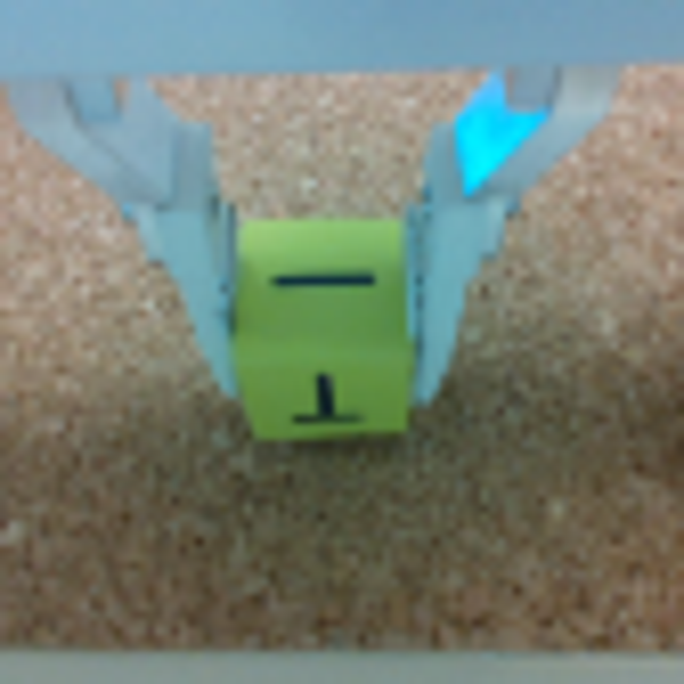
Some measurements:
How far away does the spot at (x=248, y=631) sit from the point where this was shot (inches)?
6.8 inches

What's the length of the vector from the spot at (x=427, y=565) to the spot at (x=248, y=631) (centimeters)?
3.8 centimeters

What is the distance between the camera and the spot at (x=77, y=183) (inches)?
9.6 inches

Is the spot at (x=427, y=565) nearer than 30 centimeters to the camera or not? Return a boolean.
true

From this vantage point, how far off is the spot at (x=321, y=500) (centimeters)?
18.6 centimeters

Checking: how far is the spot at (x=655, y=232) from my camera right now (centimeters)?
22.1 centimeters

